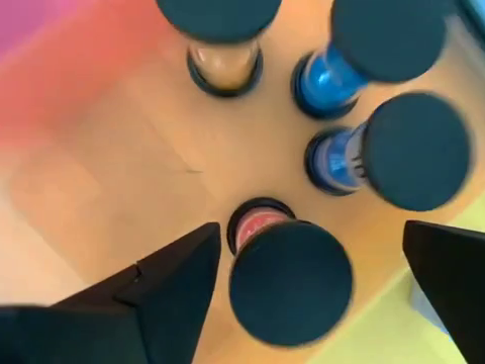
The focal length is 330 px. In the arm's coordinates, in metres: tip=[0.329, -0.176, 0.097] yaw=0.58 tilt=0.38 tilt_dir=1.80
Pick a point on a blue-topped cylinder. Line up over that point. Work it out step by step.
Blue-topped cylinder: at (389, 33)
Going straight down, the gripper lands at: (310, 232)
Offset right in the image ≈ 0.031 m
Offset up in the image ≈ 0.074 m
Image right, in the arm's axes = (cos(yaw), sin(yaw)) = (cos(0.58), sin(0.58)) = (0.836, 0.548)
Image up, in the arm's axes = (-sin(yaw), cos(yaw)) = (-0.548, 0.836)
Move = offset right · image right + offset up · image up = 0.031 · (0.836, 0.548) + 0.074 · (-0.548, 0.836) = (-0.015, 0.079) m
Target = tip + move = (0.329, -0.176) + (-0.015, 0.079) = (0.314, -0.097) m
Distance to move = √((-0.015)² + 0.079²) = 0.080 m
Lined up before moving (within 0.02 m)? 0.080 ≥ 0.02, so no
